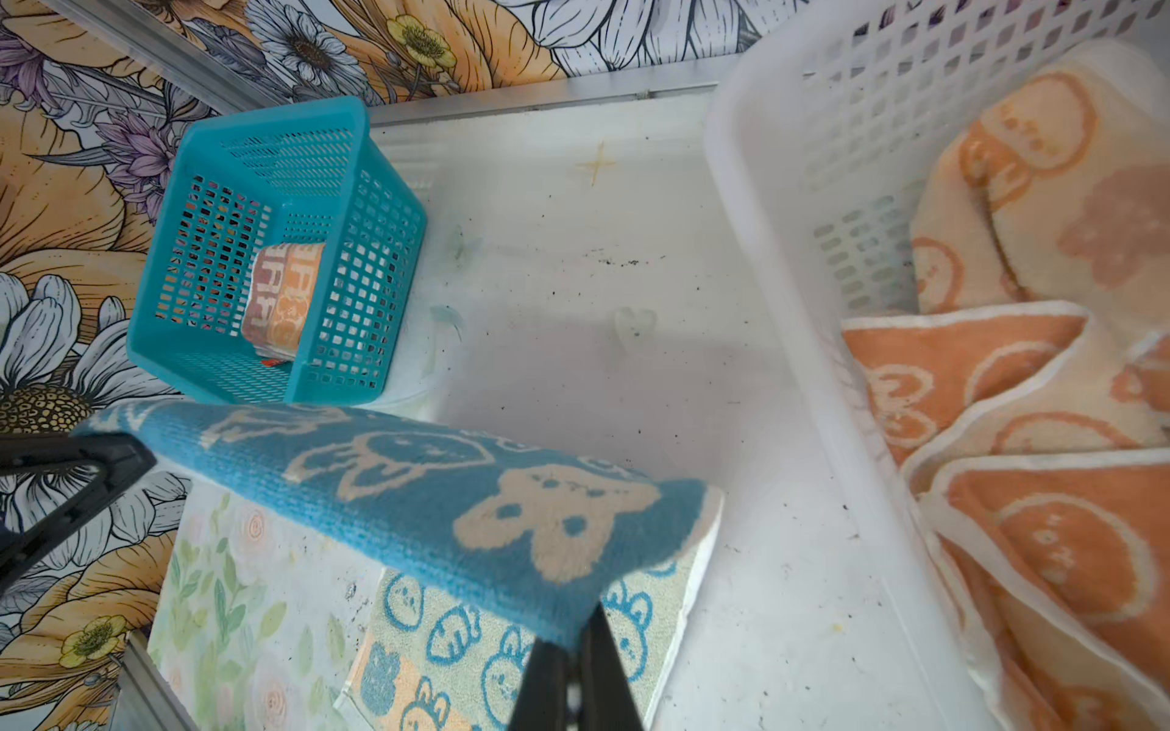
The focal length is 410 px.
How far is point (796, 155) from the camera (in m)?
0.225
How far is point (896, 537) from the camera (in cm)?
14.4
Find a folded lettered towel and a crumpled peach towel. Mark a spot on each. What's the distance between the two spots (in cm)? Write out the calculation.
Folded lettered towel: pixel (282, 297), depth ~ 48.5 cm
Crumpled peach towel: pixel (1013, 391), depth ~ 19.5 cm
Gap across the image ~ 56.4 cm
Depth gap = 48.5 - 19.5 = 29.0 cm
Total distance = sqrt(gap across the image**2 + depth gap**2) = sqrt(56.4**2 + 29.0**2) = 63.4 cm
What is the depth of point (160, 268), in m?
0.480
